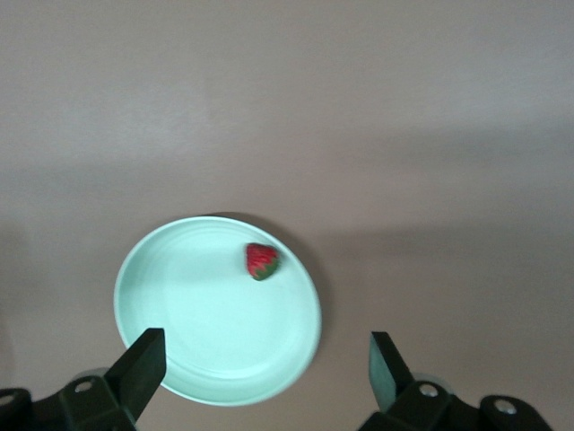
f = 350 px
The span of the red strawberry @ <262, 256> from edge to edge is 29 mm.
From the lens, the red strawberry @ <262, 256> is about 312 mm away.
